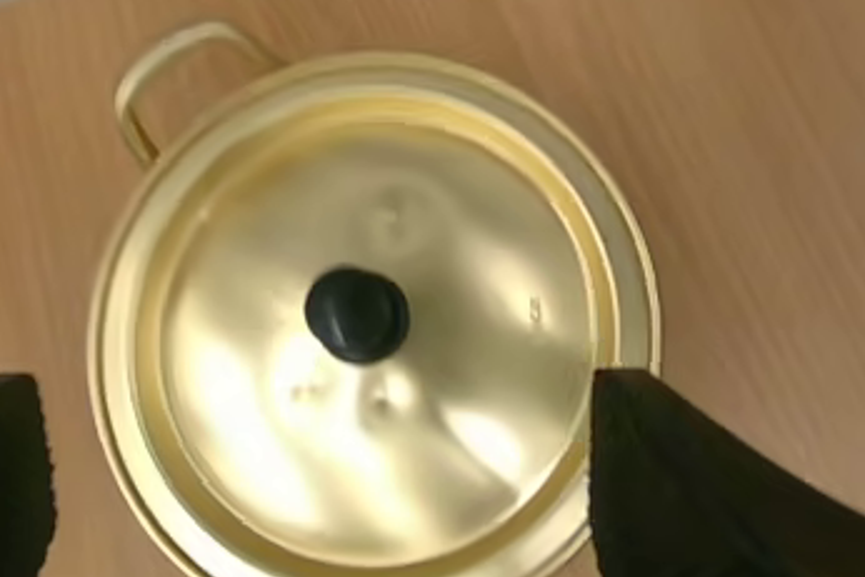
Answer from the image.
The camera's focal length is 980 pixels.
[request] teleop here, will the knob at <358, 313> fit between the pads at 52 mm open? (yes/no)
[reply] Yes
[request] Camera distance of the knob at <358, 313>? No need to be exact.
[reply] 27 cm
